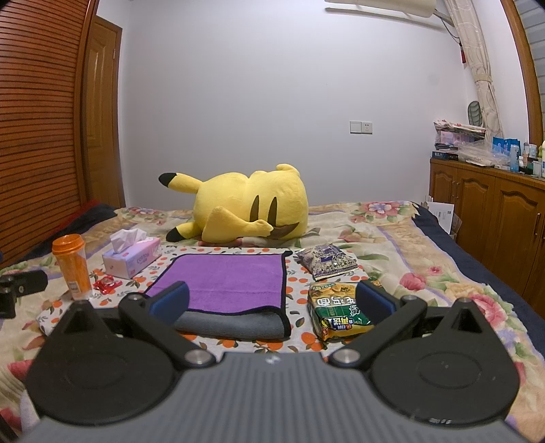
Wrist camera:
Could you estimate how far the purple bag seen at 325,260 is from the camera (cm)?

I'd say 56.9 centimeters.

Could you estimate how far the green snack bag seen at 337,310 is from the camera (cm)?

I'd say 36.6 centimeters.

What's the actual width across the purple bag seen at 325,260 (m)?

I'd say 0.114 meters.

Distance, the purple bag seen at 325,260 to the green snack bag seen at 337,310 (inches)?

~8.3 inches

